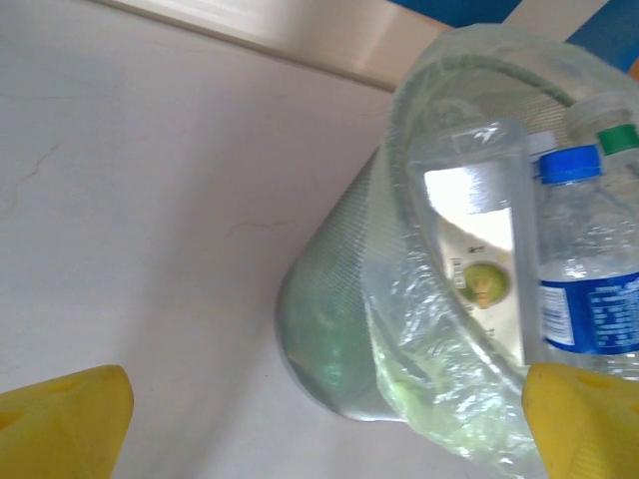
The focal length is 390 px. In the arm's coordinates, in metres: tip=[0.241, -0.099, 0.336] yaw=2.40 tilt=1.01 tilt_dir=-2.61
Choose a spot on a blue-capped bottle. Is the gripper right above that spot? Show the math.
Blue-capped bottle: at (589, 246)
Spot straight below the gripper: (181, 433)
Offset right in the image: about 0.168 m
Offset up in the image: about 0.082 m
Image right, in the arm's axes = (cos(yaw), sin(yaw)) = (cos(2.40), sin(2.40)) = (-0.737, 0.675)
Image up, in the arm's axes = (-sin(yaw), cos(yaw)) = (-0.675, -0.737)
Move = offset right * image right + offset up * image up = 0.168 * (-0.737, 0.675) + 0.082 * (-0.675, -0.737) = (-0.179, 0.053) m
Target = tip + move = (0.241, -0.099) + (-0.179, 0.053) = (0.062, -0.046) m
Distance to move = sqrt((-0.179)^2 + 0.053^2) = 0.187 m
Lined up (within 0.02 m)? 0.187 >= 0.02, so no
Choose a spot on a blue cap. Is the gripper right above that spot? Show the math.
Blue cap: at (575, 164)
Spot straight below the gripper: (181, 433)
Offset right in the image: about 0.161 m
Offset up in the image: about 0.127 m
Image right, in the arm's axes = (cos(yaw), sin(yaw)) = (cos(2.40), sin(2.40)) = (-0.737, 0.675)
Image up, in the arm's axes = (-sin(yaw), cos(yaw)) = (-0.675, -0.737)
Move = offset right * image right + offset up * image up = 0.161 * (-0.737, 0.675) + 0.127 * (-0.675, -0.737) = (-0.204, 0.015) m
Target = tip + move = (0.241, -0.099) + (-0.204, 0.015) = (0.037, -0.084) m
Distance to move = sqrt((-0.204)^2 + 0.015^2) = 0.205 m
Lined up (within 0.02 m)? 0.205 >= 0.02, so no
